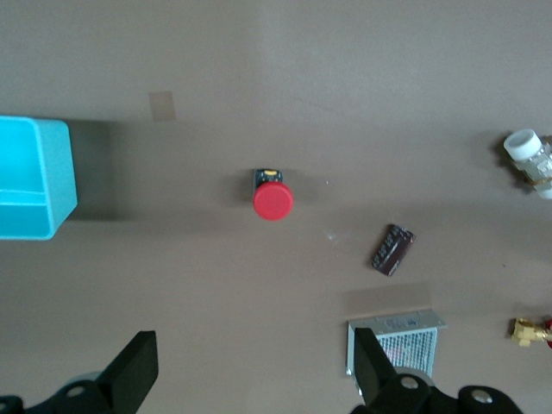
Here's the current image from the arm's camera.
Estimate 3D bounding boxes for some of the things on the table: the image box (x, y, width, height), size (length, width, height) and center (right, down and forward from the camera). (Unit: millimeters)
clear bottle white cap: [504, 129, 39, 32], [34, 23, 36], [291, -75, 396] mm

